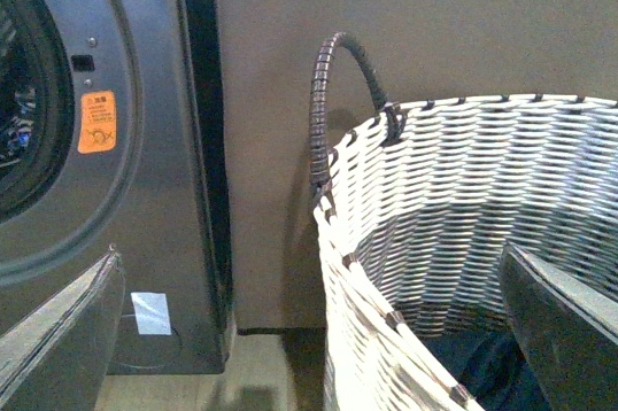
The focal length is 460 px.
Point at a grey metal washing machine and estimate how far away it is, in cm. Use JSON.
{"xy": [48, 137], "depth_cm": 44.3}
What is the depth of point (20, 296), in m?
0.55
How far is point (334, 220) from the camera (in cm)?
25.0
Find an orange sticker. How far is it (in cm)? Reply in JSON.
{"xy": [97, 105], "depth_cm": 42.0}
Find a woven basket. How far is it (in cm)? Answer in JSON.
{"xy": [426, 188], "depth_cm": 44.6}
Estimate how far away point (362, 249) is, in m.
0.43
